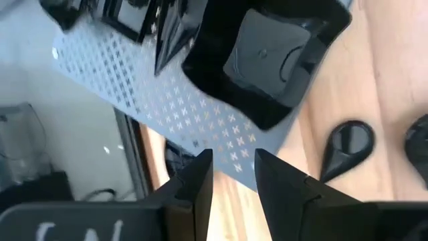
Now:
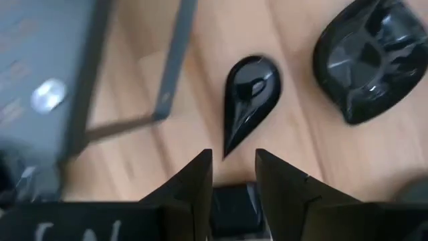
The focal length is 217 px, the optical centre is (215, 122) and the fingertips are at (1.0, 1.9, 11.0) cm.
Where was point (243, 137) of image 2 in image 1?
[335, 175]
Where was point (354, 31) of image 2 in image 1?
out of view
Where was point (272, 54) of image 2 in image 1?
[371, 120]
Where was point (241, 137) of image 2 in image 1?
[334, 175]
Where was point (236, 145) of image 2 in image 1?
[328, 180]
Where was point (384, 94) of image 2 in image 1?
out of view
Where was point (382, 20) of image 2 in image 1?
out of view
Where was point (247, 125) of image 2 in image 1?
[340, 167]
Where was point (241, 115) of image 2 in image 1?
[336, 159]
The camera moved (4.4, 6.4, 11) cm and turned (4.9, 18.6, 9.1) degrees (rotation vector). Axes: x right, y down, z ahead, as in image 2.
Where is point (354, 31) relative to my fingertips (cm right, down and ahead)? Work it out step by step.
In image 1: out of view, so can't triangulate
Depth ≈ 17.7 cm
Right of the camera = (x - centre x) × depth / focal length = (354 - 215) × 17.7 / 217 = 11.3 cm
Down from the camera = (y - centre y) × depth / focal length = (31 - 122) × 17.7 / 217 = -7.4 cm
Offset = (right, down, depth) - fingertips = (11.3, -7.4, 17.7) - (1.0, 1.9, 11.0) = (10.3, -9.3, 6.7) cm
Would closing now pinch that exact spot? no
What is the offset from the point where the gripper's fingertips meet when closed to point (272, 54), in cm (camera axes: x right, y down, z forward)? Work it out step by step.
In image 1: (371, 120)
Lens distortion: small
Without the rotation = (371, 120) rotated by (-4.9, -18.6, -9.1) degrees = (281, 122)
Disparity in y = 122 - 54 = 68 px
Pixels from centre = 122 - 122 = 0 px
Depth = (focal length × move down - pixels from centre × move ahead) / disparity = (217 × 6.4 - 0 × 11) / 68 = (1388.8 - 0) / 68 = 1388.8 / 68 = 20.4 cm
Right of the camera = (x - centre x) × depth / focal length = (272 - 215) × 20.4 / 217 = 5.4 cm
Down from the camera = (y - centre y) × depth / focal length = (54 - 122) × 20.4 / 217 = -6.4 cm
Offset = (right, down, depth) - fingertips = (5.4, -6.4, 20.4) - (1.0, 1.9, 11.0) = (4.4, -8.3, 9.4) cm
Would closing now pinch that exact spot? no
